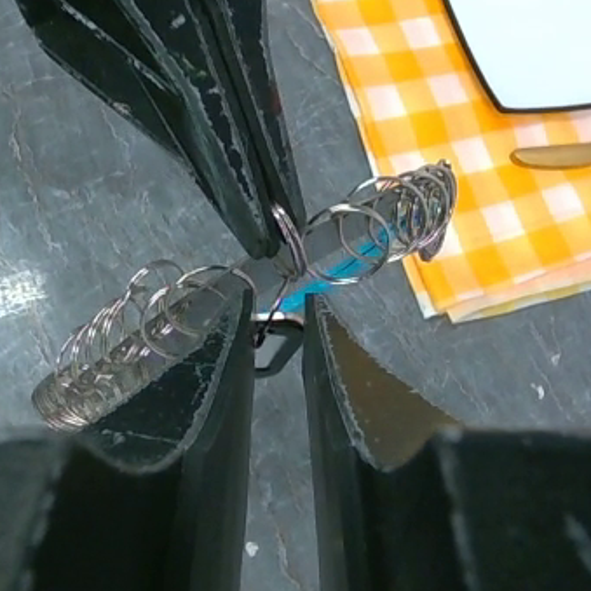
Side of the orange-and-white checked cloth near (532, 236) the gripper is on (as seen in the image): left
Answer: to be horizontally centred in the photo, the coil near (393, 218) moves left.
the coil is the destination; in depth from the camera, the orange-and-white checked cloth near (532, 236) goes closer
